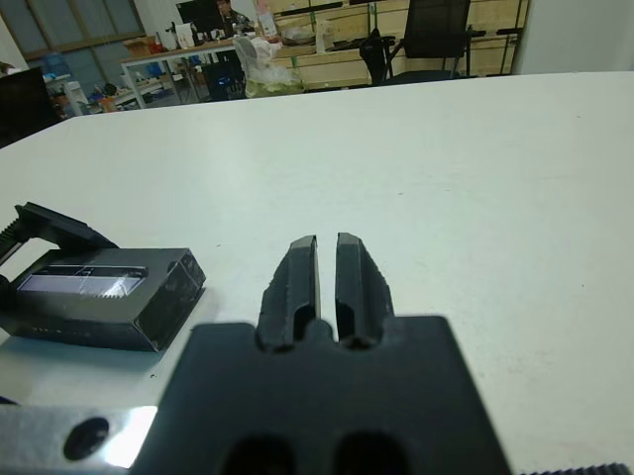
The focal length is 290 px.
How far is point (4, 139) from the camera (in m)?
1.465
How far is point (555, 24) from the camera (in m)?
1.802
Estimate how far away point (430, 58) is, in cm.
209.1
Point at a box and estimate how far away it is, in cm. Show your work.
Position in the image: (162, 306)
Opposite edges: (14, 299), (197, 299)
Apparent size = 197 - 14 = 183 px
Actual size: about 10.1 cm
Depth = focal length * actual size / apparent size = 290 * 10.1 / 183 = 16.0 cm
